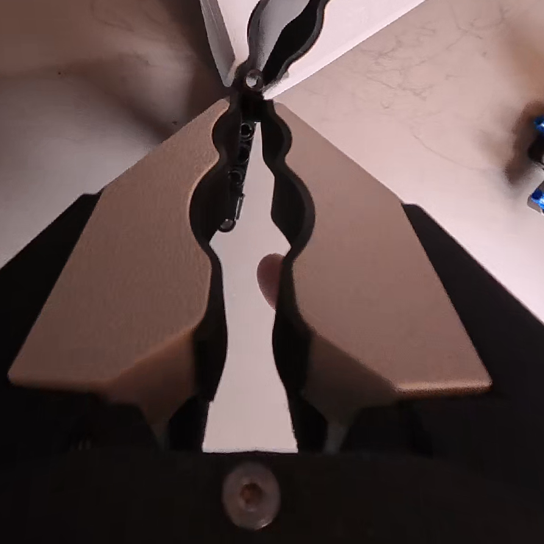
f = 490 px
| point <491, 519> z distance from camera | 56 millimeters |
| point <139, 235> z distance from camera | 87 millimeters |
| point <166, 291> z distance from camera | 79 millimeters |
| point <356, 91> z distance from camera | 169 millimeters |
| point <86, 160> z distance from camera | 161 millimeters |
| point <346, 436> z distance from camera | 66 millimeters |
